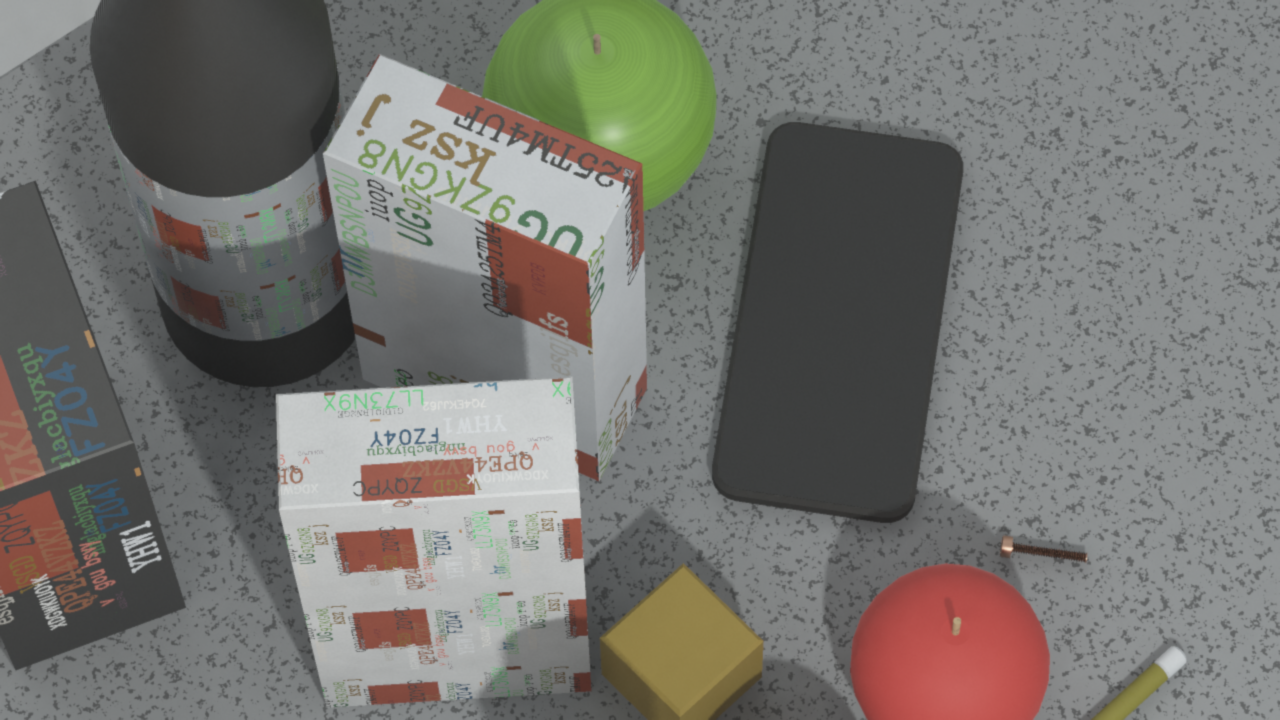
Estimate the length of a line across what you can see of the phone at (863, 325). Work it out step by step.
Physical size ≈ 7.1 cm
Edges: (739, 307), (938, 336)
Apparent size = √((938 - 739)² + (336 - 307)²) = 201 px
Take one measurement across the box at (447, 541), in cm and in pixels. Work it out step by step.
Physical size ≈ 9.0 cm
Edges: (289, 551), (581, 533)
Apparent size = √((581 - 289)² + (551 - 533)²) = 293 px
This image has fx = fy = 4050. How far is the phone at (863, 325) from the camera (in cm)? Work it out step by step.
Distance = focal length · physical size / apparent size = 4050 · 7.1 / 201 = 143.1 cm
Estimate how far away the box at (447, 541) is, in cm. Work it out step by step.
Distance = focal length · physical size / apparent size = 4050 · 9.0 / 293 = 124.4 cm
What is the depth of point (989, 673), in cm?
132.2
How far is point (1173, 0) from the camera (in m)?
1.490
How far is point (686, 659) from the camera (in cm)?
134.5
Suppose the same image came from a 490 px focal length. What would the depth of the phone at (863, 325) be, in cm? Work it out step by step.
Distance = focal length · physical size / apparent size = 490 · 7.1 / 201 = 17.3 cm
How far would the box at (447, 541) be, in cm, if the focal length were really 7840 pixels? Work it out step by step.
Distance = focal length · physical size / apparent size = 7840 · 9.0 / 293 = 240.8 cm
